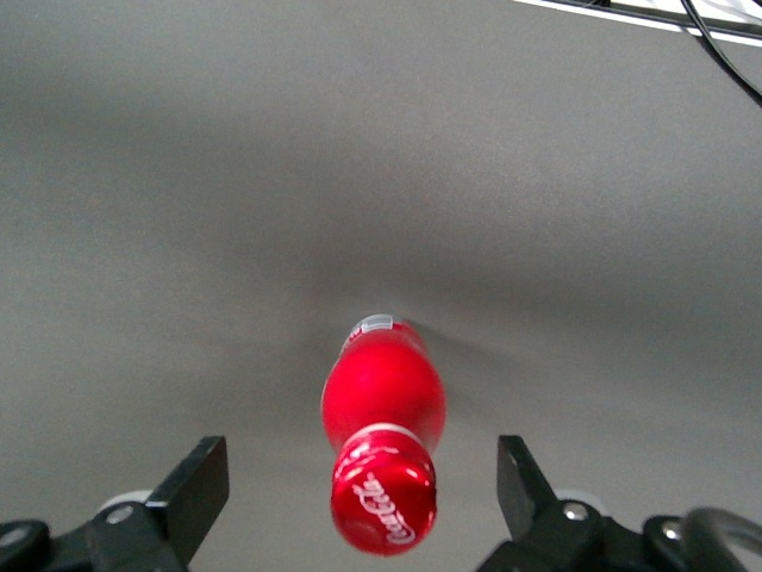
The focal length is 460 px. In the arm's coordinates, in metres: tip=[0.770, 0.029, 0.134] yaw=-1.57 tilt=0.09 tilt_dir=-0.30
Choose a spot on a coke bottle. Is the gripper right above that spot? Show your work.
Coke bottle: at (383, 447)
Where the gripper would land: (357, 444)
Error right in the picture: about 0.009 m
Error up in the picture: about 0.010 m
Picture right, in the arm's axes = (cos(yaw), sin(yaw)) = (cos(-1.57), sin(-1.57)) = (0.001, -1.000)
Picture up, in the arm's axes = (-sin(yaw), cos(yaw)) = (1.000, 0.001)
Move = error right * picture right + error up * picture up = 0.009 * (0.001, -1.000) + 0.010 * (1.000, 0.001) = (0.010, -0.009) m
Target = tip + move = (0.770, 0.029) + (0.010, -0.009) = (0.780, 0.020) m
Length of the move = sqrt(0.010^2 + (-0.009)^2) = 0.013 m
Lined up (within 0.02 m)? 0.013 < 0.02, so yes
